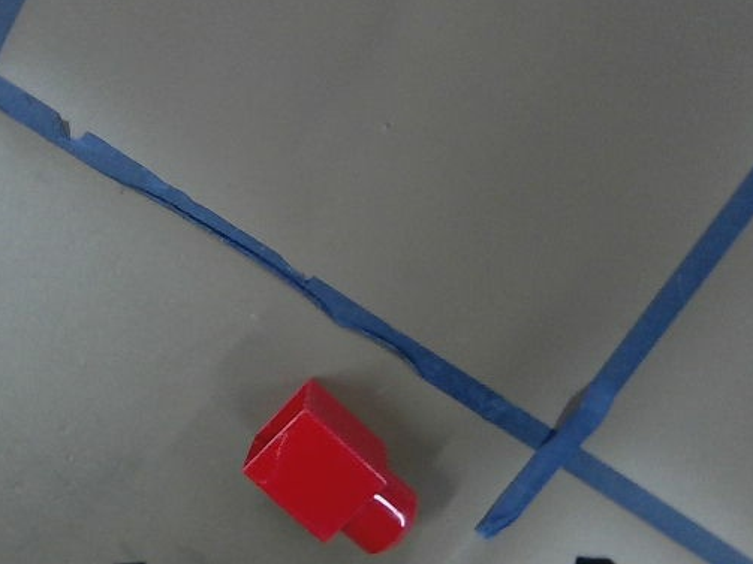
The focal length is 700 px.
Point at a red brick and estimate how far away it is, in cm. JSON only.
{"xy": [330, 467], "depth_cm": 21.7}
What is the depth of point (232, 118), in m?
0.223
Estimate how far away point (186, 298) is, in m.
0.239
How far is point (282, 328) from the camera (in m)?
0.239
